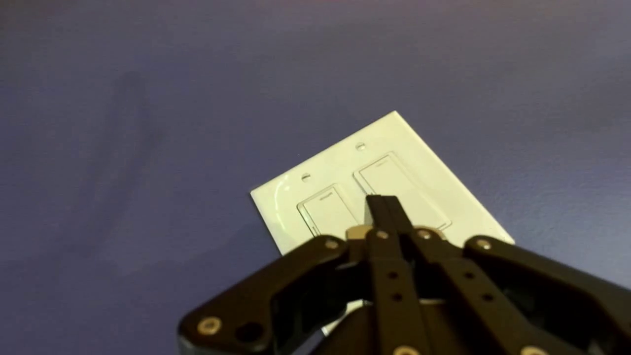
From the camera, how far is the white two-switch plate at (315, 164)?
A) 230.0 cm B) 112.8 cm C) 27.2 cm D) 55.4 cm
C
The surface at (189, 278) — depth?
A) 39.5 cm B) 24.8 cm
B
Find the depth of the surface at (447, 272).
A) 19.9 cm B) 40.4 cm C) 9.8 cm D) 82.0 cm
C
